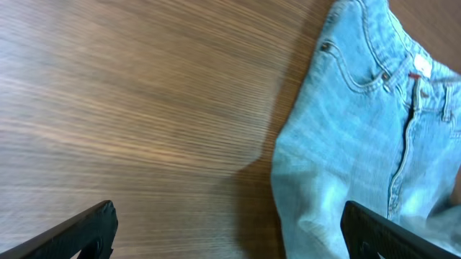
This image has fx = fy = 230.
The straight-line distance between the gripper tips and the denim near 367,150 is 0.26 m.
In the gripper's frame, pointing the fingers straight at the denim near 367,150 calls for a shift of 0.17 m to the right and 0.08 m down.
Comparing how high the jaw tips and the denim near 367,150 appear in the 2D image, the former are lower.
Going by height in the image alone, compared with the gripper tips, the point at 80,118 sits higher.
